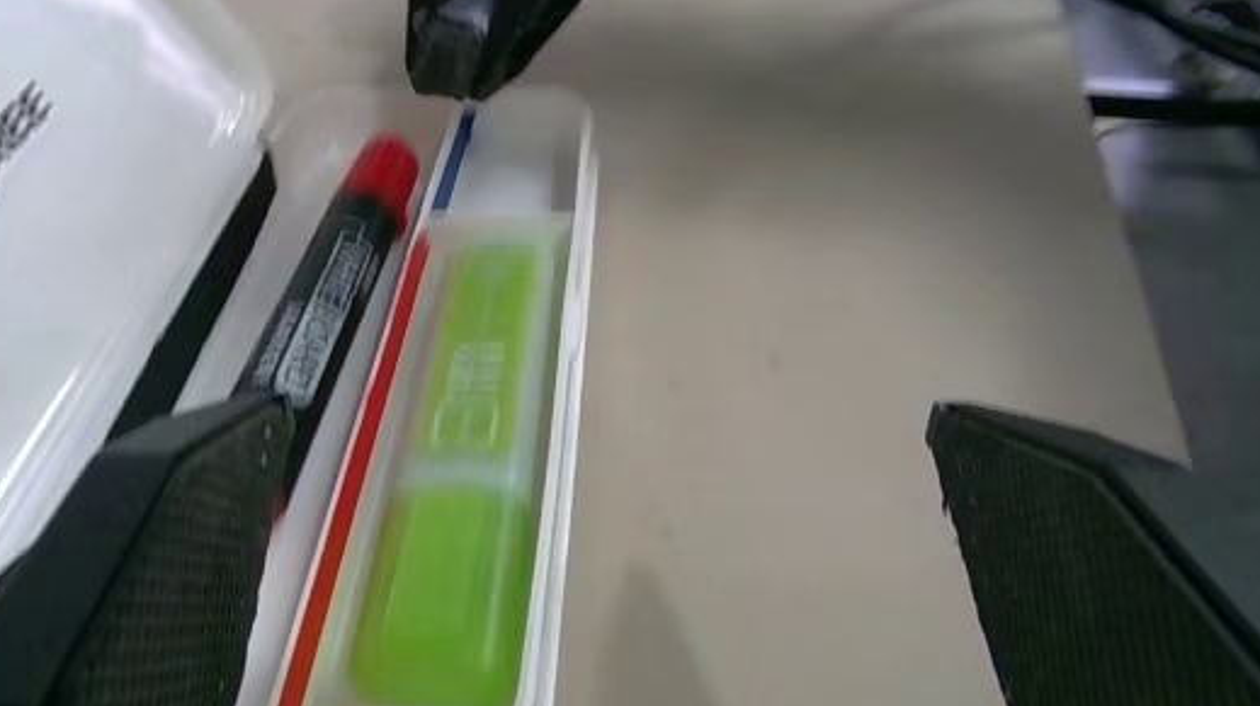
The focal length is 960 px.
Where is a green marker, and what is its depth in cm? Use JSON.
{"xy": [445, 602], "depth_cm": 16.7}
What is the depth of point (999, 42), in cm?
32.5
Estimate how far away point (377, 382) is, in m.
0.21
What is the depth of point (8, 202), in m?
0.20
